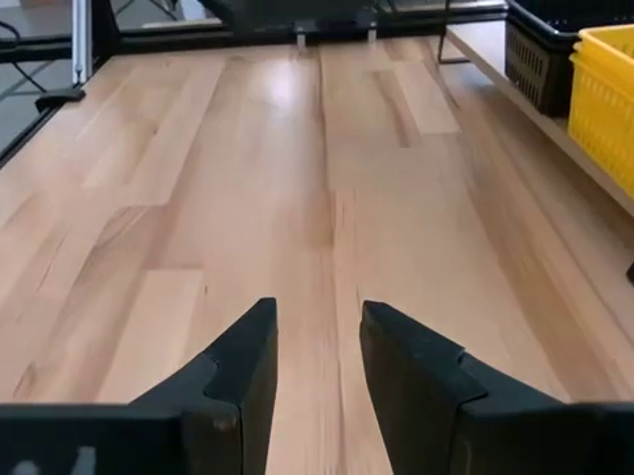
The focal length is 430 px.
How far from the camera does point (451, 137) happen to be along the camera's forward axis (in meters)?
0.429

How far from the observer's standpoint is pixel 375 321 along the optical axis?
0.318 ft

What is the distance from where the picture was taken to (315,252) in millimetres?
308

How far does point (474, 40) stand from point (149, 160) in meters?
0.389

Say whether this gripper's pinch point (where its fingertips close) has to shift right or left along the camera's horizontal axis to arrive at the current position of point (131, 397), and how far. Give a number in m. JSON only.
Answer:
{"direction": "left", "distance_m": 0.102}

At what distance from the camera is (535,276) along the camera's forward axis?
0.291 meters

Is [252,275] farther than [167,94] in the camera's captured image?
No

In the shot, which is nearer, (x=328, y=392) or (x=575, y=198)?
(x=328, y=392)

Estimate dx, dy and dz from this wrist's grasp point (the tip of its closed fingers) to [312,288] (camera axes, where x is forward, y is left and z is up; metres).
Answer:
(0.173, 0.006, -0.014)

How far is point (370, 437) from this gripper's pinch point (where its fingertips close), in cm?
12.9

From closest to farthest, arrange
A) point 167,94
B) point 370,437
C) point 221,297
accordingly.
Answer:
point 370,437
point 221,297
point 167,94

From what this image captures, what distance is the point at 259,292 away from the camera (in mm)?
279

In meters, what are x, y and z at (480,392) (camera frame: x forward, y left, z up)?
(0.063, -0.023, -0.022)

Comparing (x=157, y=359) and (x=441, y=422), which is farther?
(x=157, y=359)

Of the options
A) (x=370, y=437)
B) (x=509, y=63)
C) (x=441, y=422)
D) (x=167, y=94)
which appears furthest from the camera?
(x=167, y=94)

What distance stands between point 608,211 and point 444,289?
0.526ft

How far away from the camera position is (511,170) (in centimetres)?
38.6

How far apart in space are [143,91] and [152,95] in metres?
0.023

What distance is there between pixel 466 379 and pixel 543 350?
0.213 m

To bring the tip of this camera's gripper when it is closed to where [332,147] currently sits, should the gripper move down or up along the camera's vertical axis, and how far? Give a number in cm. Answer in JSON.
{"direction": "up", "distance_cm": 10.7}

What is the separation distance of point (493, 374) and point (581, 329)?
230 millimetres

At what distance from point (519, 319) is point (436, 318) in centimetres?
4.9

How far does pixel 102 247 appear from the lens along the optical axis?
0.312m

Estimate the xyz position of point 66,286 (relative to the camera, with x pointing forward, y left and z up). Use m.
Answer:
(0.281, 0.173, -0.034)

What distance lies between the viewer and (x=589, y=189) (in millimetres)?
364

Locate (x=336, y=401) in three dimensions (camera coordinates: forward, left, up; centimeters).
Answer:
(22.3, -0.9, -8.5)

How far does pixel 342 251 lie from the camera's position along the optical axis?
12.18 inches
